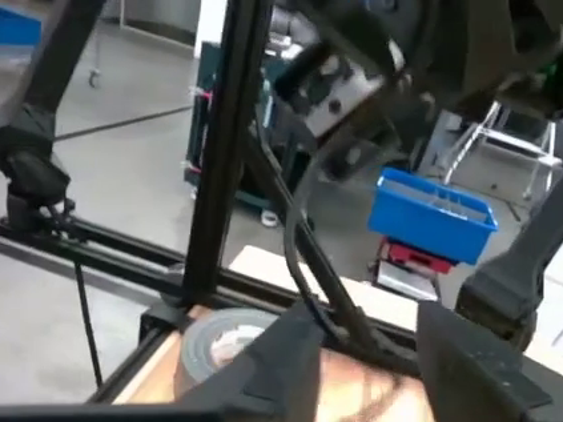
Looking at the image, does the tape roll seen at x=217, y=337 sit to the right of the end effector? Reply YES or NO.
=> NO
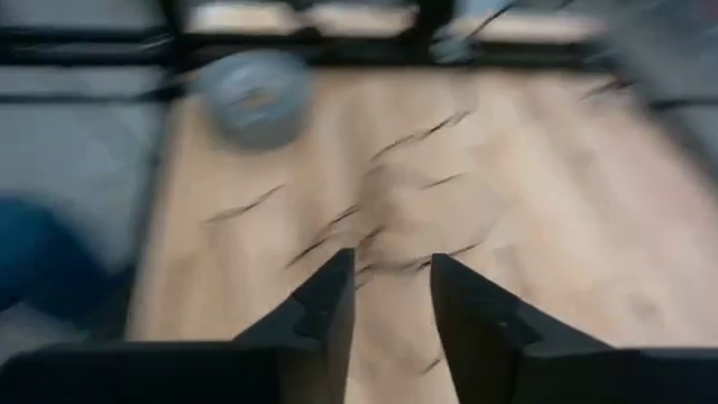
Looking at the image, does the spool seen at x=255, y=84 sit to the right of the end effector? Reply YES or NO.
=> NO
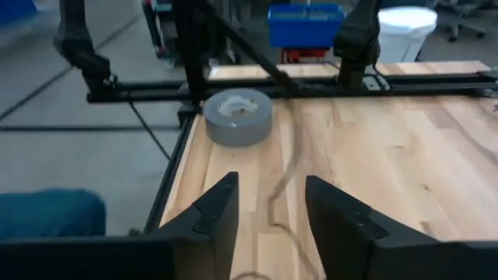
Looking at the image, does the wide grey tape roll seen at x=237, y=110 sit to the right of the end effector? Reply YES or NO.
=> NO
